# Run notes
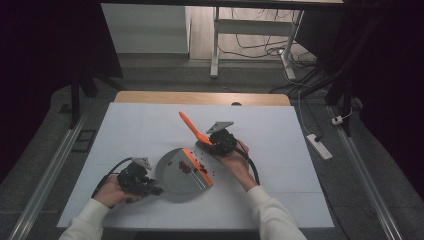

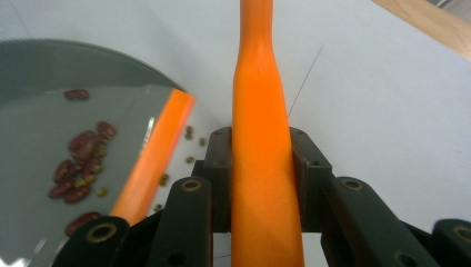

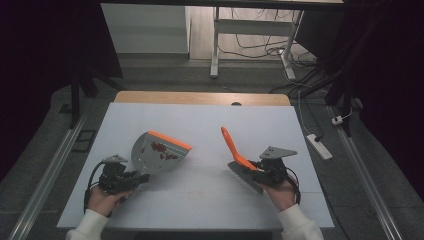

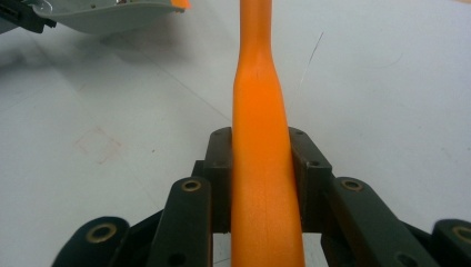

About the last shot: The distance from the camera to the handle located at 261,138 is 91 millimeters.
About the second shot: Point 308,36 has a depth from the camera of 222 millimeters.
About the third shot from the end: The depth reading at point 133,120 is 168 millimeters.
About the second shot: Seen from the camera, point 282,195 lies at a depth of 79 millimeters.
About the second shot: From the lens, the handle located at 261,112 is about 97 millimeters away.
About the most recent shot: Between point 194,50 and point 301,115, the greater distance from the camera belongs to point 194,50.
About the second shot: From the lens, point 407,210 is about 150 millimeters away.
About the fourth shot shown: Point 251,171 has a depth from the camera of 84 millimeters.
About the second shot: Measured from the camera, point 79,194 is 143 millimeters away.
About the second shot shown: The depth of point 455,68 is 214 millimeters.
